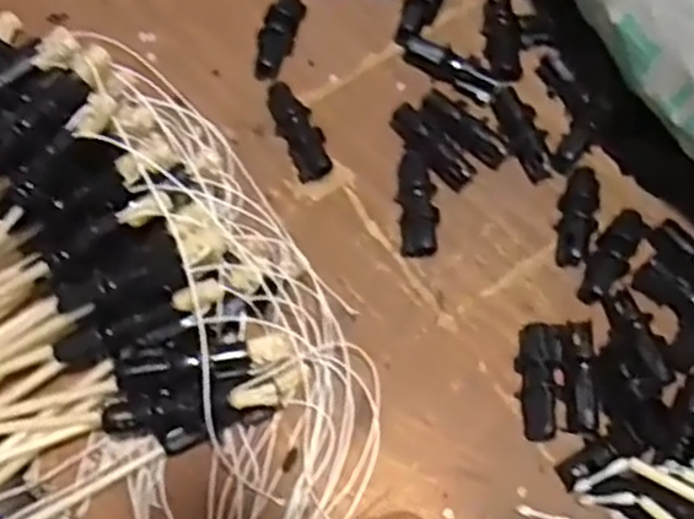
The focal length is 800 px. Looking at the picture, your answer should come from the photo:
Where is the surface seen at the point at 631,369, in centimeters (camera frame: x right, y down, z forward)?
(16.1, 6.2, 44.3)

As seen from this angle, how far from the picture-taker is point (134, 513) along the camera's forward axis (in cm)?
41.4

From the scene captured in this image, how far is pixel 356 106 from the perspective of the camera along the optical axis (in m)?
0.54

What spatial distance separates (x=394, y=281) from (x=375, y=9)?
0.683ft

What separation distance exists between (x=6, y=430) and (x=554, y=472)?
0.29 m

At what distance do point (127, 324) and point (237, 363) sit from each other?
0.06 meters

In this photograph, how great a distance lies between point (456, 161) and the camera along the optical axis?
50.9 centimetres

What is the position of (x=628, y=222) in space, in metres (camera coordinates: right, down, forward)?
(0.177, -0.023, 0.498)

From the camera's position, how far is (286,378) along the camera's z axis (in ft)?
1.47

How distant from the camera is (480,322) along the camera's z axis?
18.84 inches

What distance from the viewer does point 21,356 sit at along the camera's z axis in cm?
41.6

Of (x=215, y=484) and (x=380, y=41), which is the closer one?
(x=215, y=484)

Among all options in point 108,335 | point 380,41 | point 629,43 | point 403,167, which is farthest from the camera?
point 380,41

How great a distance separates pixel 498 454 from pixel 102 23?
386 millimetres

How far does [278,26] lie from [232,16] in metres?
0.04

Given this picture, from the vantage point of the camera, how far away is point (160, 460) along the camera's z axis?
0.43 m

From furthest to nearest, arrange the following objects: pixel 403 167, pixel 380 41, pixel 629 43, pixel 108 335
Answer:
pixel 380 41
pixel 403 167
pixel 629 43
pixel 108 335

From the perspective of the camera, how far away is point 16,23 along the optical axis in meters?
0.54

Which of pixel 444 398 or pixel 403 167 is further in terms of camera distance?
pixel 403 167

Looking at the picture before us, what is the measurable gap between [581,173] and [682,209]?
0.07 meters

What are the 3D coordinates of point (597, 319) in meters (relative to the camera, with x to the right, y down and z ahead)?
(0.154, 0.037, 0.486)

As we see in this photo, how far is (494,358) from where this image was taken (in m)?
0.47

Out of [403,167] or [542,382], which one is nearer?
[542,382]
